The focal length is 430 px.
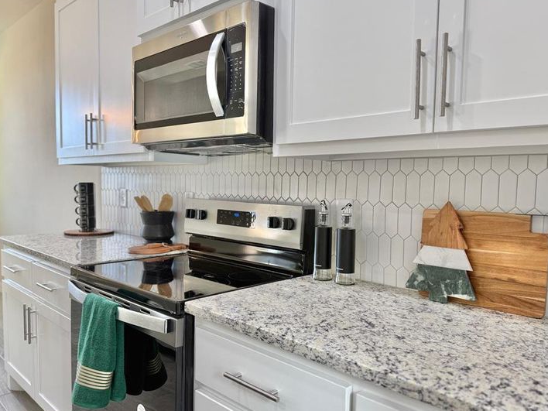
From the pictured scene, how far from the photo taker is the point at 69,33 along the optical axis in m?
2.57

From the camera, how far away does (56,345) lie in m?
1.98

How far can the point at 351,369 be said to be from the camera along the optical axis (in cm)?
83

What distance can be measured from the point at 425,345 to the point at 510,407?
25 centimetres

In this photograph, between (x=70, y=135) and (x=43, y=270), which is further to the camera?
(x=70, y=135)

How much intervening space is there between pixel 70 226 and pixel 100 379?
2.28m

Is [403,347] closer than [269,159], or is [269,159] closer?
[403,347]

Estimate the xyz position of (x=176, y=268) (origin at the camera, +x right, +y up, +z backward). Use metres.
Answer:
(-0.40, -0.26, -1.76)

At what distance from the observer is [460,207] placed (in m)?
1.31

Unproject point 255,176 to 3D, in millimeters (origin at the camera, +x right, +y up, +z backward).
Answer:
(-81, 132, -1957)

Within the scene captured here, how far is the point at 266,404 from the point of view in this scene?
991 millimetres

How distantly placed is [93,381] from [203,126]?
0.94 m

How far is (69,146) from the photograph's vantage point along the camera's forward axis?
8.66ft

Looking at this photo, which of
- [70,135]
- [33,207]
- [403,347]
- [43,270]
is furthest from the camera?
[33,207]

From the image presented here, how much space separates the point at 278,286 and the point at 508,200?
2.41ft

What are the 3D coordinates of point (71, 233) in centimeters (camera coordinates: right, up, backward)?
(-123, -17, -265)

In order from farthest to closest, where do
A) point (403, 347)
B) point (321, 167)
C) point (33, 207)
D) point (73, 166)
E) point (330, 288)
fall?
point (33, 207)
point (73, 166)
point (321, 167)
point (330, 288)
point (403, 347)

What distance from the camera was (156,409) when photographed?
132 cm

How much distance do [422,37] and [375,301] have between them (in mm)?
721

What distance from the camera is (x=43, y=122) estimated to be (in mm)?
3733

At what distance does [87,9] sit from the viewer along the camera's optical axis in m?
2.39

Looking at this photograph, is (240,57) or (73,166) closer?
(240,57)

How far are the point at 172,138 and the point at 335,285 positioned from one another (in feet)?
2.82
